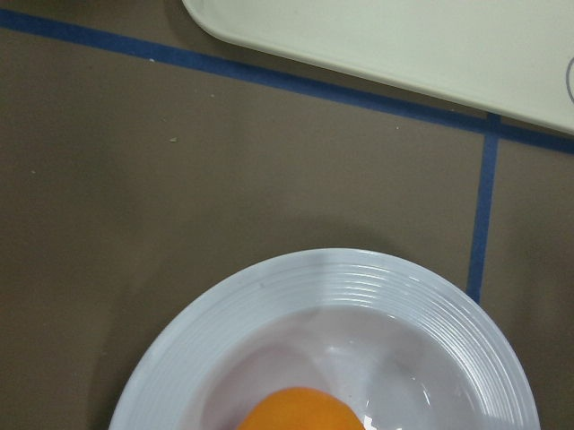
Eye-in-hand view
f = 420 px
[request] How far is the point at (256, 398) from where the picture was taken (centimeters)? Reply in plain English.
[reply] Roughly 21.6 centimeters from the viewpoint.
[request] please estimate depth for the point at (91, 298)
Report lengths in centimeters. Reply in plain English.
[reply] 22.1 centimeters.
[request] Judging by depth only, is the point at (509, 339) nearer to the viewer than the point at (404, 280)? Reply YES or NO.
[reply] NO
